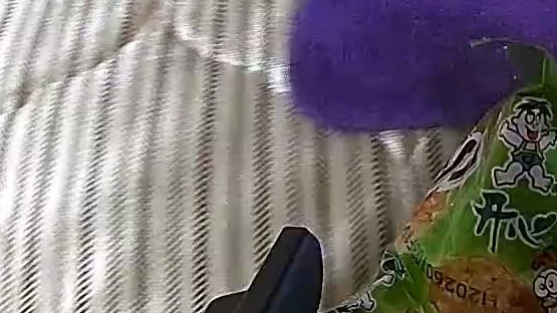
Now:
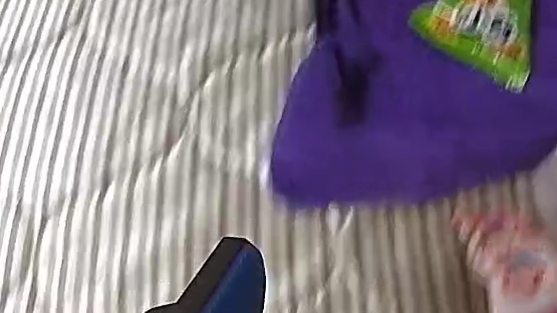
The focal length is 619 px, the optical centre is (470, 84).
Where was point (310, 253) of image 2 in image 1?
[358, 199]
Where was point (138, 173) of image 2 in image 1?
[75, 72]
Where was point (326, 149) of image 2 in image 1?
[392, 12]
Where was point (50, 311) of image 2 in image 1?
out of view
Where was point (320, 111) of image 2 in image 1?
out of view
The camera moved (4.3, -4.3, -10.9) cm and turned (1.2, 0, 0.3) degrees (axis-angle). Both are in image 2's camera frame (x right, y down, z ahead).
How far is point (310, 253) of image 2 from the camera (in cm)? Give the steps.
In image 1: (358, 199)
Lens distortion: too large to triangulate
Depth ≈ 26.5 cm
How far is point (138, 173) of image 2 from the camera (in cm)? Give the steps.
In image 1: (75, 72)
Lens distortion: too large to triangulate
Depth ≈ 26.8 cm
